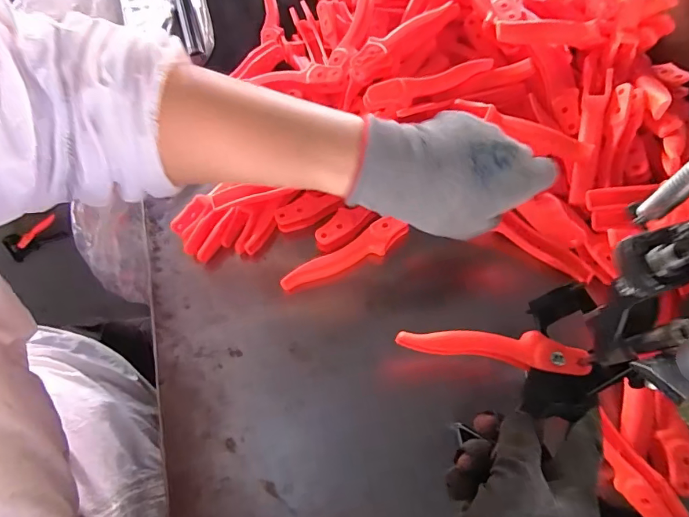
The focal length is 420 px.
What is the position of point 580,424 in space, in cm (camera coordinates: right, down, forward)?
(15.1, 10.6, 27.2)

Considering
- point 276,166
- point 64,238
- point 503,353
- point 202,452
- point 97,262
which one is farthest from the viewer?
point 64,238

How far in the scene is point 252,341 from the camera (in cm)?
37.0

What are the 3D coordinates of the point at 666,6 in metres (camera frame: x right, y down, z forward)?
(0.288, -0.226, 0.380)

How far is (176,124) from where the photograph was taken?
24.8cm

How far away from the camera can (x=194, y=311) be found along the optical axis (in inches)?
14.83

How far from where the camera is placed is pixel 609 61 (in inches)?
15.85

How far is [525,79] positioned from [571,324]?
23.7cm

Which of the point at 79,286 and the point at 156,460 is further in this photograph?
the point at 79,286

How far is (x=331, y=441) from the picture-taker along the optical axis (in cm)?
33.4

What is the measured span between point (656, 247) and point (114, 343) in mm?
475

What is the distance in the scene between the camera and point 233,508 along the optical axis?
31.6 centimetres

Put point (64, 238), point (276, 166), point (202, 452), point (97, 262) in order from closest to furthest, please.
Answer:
point (276, 166) < point (202, 452) < point (97, 262) < point (64, 238)

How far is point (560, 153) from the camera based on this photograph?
37.8 centimetres

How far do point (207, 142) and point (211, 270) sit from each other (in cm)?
17.6

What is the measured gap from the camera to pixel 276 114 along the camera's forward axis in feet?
0.823

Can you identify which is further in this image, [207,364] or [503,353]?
[207,364]

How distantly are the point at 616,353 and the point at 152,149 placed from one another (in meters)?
0.294

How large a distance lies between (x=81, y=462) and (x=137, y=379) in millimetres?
123

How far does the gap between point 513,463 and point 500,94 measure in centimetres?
33.1

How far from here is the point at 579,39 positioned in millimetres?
402

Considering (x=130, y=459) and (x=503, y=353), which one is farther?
(x=130, y=459)

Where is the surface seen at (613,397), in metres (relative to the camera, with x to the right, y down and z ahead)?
(0.215, 0.111, 0.340)
